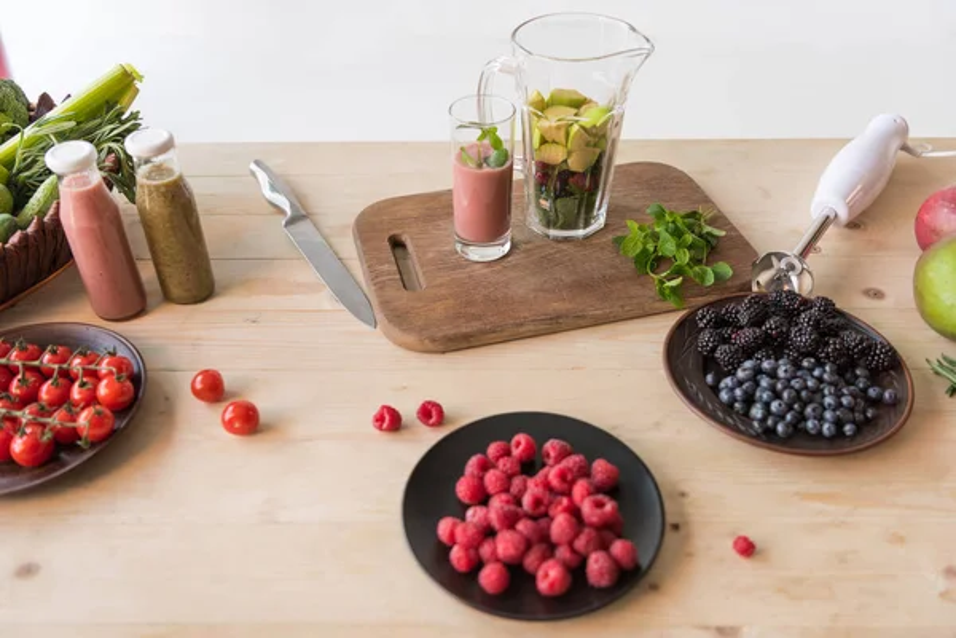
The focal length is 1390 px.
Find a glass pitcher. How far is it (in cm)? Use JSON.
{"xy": [569, 114], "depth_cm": 132.1}
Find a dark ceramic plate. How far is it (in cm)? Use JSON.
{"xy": [523, 587], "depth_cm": 105.0}
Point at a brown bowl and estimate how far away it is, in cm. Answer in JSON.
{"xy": [743, 428], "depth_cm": 116.4}
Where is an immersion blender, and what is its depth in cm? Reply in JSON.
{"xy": [840, 198], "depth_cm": 140.8}
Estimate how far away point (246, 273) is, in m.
1.379
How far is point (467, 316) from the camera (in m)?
1.296
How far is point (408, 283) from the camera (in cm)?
137.6
